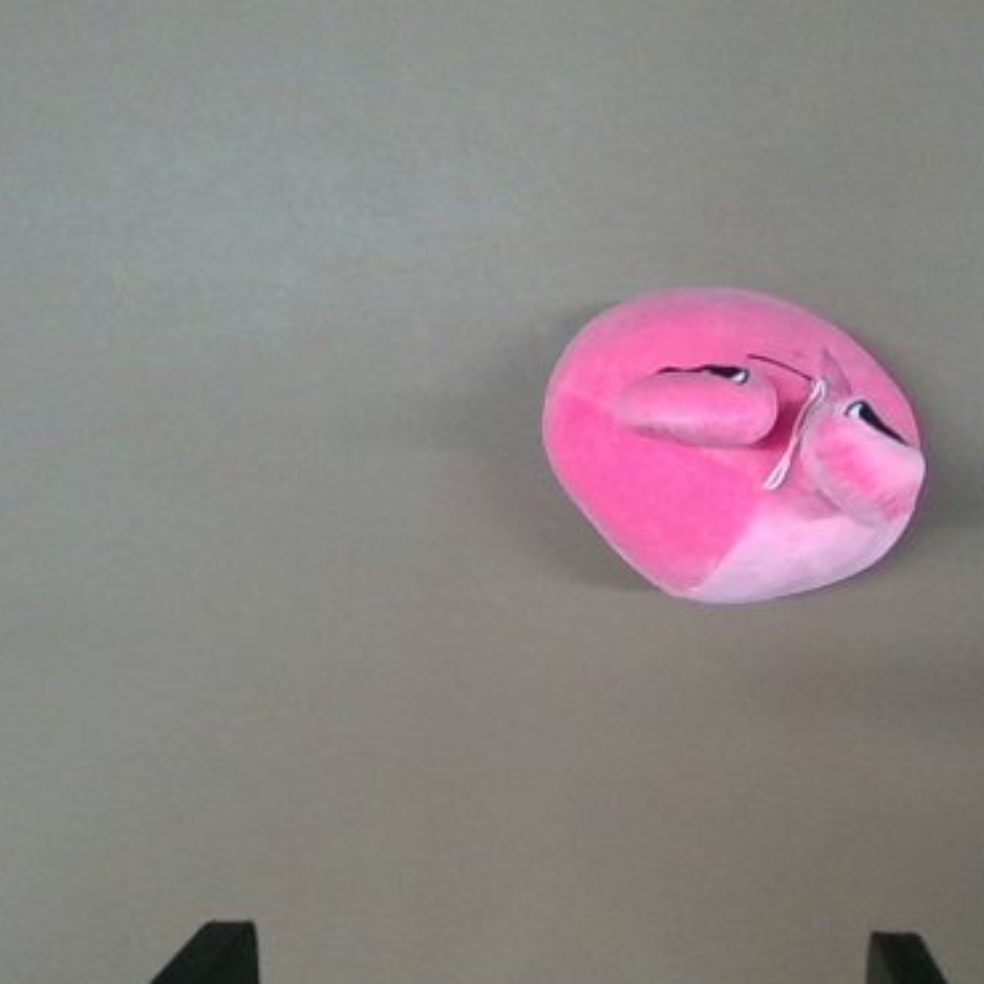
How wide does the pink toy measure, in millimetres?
About 169 mm
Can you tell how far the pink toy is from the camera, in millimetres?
About 392 mm
